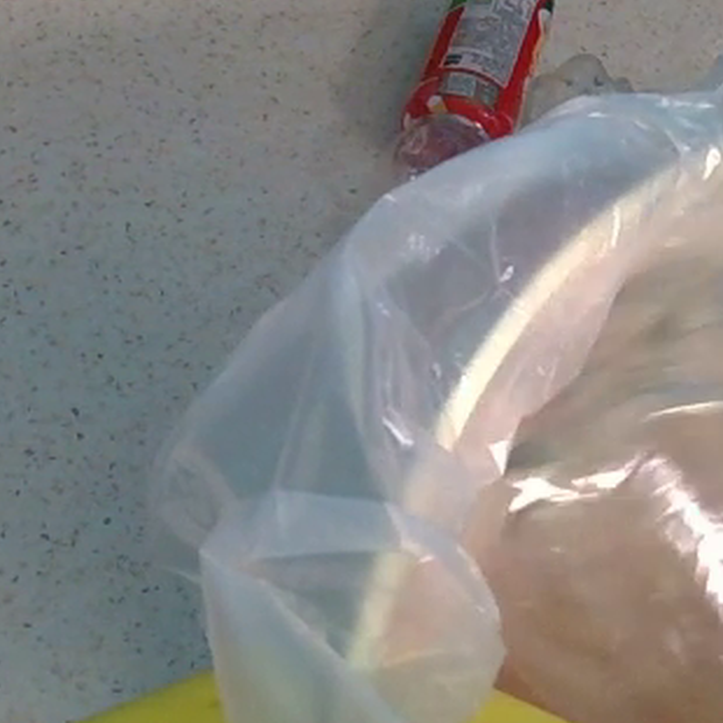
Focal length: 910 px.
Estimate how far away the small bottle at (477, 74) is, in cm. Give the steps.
Actual size ≈ 5.5 cm
Opposite edges: (429, 55), (524, 94)
Apparent size = √((524 − 429)² + (94 − 55)²) = 103 px
Distance = focal length × actual size / apparent size = 910 × 5.5 / 103 = 48.6 cm
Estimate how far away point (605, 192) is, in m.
0.09
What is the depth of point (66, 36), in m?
0.50
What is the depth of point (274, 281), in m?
0.46
